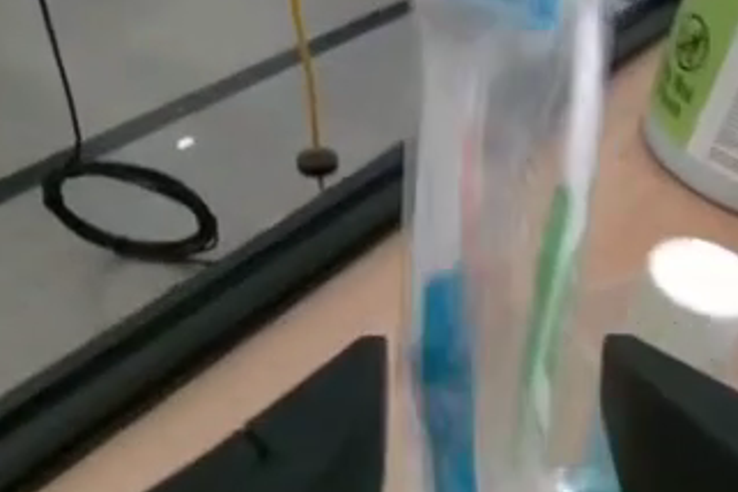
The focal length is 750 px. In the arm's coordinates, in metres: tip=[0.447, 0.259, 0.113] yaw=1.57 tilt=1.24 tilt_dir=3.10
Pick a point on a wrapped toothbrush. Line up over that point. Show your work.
Wrapped toothbrush: at (500, 155)
Going straight down, the gripper lands at: (465, 463)
Gap right in the picture: about 0.001 m
Gap up in the picture: about 0.029 m
Picture right, in the arm's axes = (cos(yaw), sin(yaw)) = (cos(1.57), sin(1.57)) = (0.001, 1.000)
Picture up, in the arm's axes = (-sin(yaw), cos(yaw)) = (-1.000, 0.001)
Move = gap right * picture right + gap up * picture up = 0.001 * (0.001, 1.000) + 0.029 * (-1.000, 0.001) = (-0.029, 0.001) m
New position = tip + move = (0.447, 0.259) + (-0.029, 0.001) = (0.418, 0.260) m
Distance to move = sqrt((-0.029)^2 + 0.001^2) = 0.029 m
Already lined up (within 0.02 m)? 0.029 >= 0.02, so no
